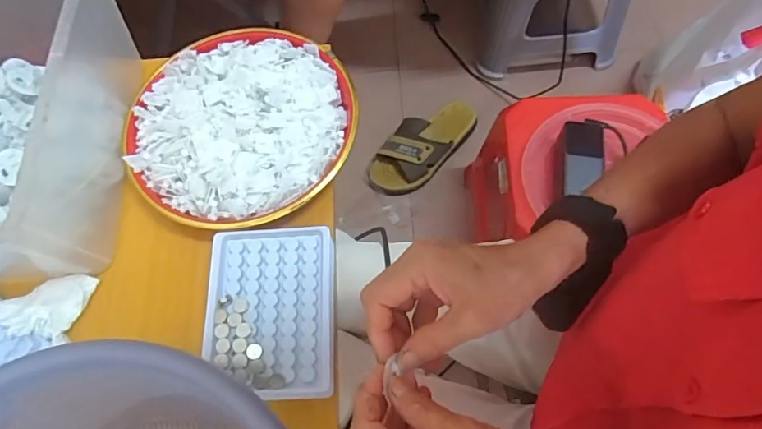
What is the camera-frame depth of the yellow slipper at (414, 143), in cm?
101.1
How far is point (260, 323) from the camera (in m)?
0.38
